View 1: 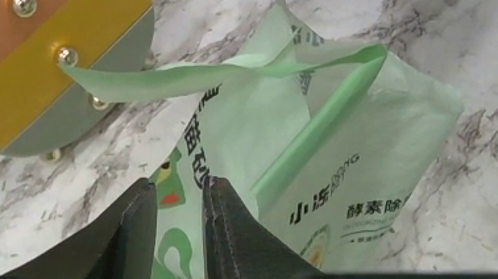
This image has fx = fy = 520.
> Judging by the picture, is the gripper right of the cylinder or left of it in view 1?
right
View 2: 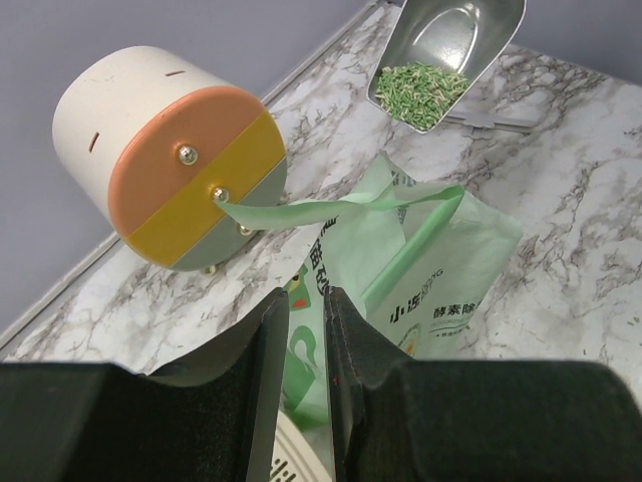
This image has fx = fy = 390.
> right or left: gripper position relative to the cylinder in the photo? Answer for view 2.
right
